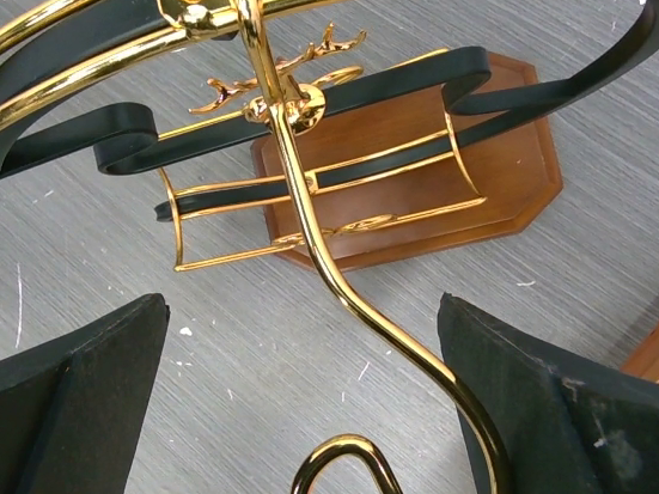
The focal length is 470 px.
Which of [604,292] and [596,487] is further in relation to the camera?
[604,292]

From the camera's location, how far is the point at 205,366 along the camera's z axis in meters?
0.39

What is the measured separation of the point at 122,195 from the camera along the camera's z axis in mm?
407

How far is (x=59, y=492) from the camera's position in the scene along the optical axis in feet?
0.28

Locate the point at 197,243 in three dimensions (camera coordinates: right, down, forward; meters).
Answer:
(-0.112, -0.003, 0.394)

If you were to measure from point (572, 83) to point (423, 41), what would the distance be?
0.539 ft

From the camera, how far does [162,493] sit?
1.319ft

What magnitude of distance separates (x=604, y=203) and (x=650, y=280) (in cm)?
6.0

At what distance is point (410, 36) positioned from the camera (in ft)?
1.18

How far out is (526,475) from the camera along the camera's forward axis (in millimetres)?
92

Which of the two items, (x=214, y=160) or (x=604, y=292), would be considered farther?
(x=214, y=160)

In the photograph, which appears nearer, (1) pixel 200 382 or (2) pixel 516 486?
(2) pixel 516 486

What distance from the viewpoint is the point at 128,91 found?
1.331 ft

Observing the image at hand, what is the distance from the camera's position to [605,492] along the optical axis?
0.07m

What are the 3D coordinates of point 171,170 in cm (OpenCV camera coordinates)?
(-13.6, -6.6, 39.8)

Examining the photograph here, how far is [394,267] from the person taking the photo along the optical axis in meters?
0.36

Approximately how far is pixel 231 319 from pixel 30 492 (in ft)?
1.04

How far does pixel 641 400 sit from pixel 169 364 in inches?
15.26

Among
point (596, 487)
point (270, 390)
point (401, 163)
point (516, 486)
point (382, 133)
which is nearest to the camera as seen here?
point (596, 487)

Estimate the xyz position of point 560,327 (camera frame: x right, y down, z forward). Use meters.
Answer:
(0.165, 0.057, 0.342)

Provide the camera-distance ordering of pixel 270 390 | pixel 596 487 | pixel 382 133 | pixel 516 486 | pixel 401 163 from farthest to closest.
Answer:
pixel 270 390 → pixel 382 133 → pixel 401 163 → pixel 516 486 → pixel 596 487

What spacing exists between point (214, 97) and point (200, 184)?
7.4cm

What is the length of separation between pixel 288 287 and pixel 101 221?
0.604 ft
